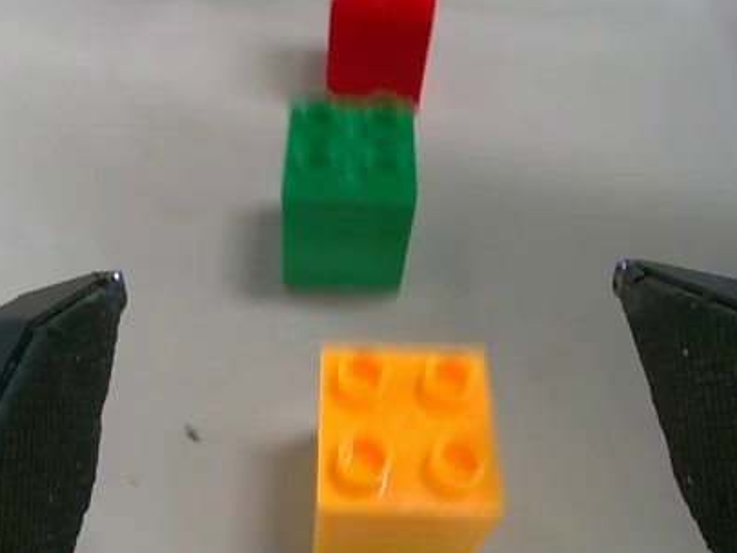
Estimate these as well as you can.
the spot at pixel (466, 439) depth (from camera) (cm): 13
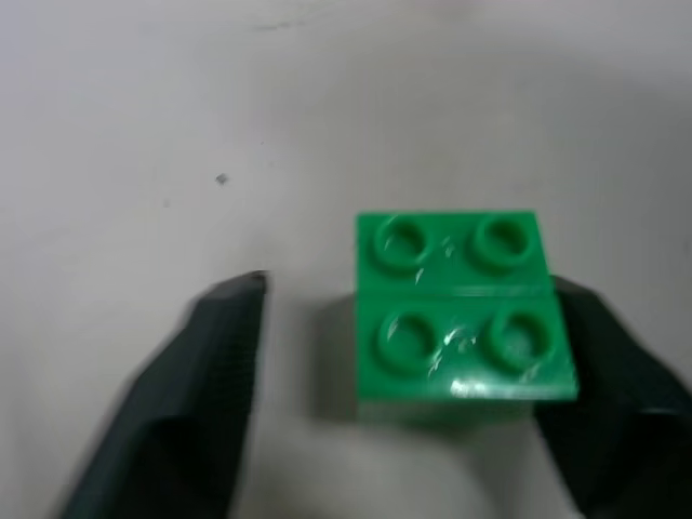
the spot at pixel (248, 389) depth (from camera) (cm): 8
